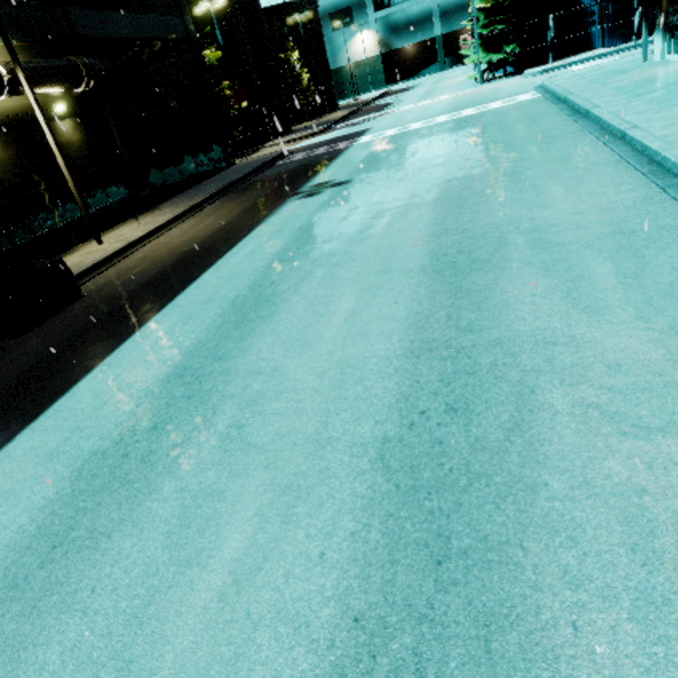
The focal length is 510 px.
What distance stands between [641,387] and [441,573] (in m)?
2.82

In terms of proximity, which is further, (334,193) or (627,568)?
(334,193)

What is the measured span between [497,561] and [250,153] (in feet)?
136

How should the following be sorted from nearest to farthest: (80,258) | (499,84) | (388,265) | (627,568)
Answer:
(627,568), (388,265), (80,258), (499,84)

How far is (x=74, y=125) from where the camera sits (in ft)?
71.8

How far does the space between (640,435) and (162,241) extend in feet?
56.1

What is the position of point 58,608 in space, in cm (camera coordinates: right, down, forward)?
(-241, 231, 405)

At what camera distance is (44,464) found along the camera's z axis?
6273 millimetres

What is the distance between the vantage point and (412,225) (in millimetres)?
12063

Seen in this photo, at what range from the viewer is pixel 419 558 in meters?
3.77

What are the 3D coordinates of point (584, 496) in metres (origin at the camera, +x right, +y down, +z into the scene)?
(1.88, 1.22, 3.99)

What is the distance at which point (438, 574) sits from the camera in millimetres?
3607

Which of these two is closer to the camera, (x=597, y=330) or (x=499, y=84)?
(x=597, y=330)

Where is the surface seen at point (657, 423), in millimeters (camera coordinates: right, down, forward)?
(2715, 748, 4536)

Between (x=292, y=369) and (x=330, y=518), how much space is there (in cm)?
299

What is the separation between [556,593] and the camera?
130 inches

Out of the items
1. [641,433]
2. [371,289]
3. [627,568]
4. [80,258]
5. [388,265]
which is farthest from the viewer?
[80,258]

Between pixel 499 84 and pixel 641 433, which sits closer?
pixel 641 433

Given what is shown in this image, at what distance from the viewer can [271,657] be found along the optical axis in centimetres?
327

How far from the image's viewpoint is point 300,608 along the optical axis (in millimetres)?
3579

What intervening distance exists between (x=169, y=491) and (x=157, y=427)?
147 cm

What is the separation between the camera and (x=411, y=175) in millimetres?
17421

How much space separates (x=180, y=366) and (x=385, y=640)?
581cm
